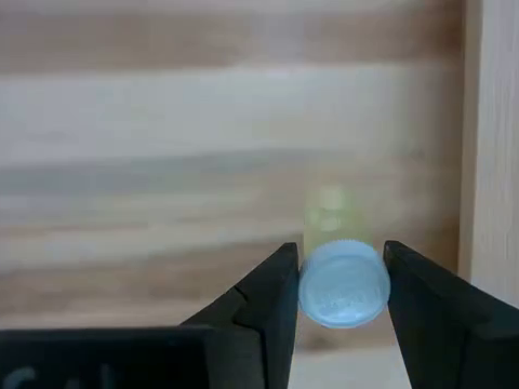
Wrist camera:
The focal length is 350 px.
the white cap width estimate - 24 millimetres.
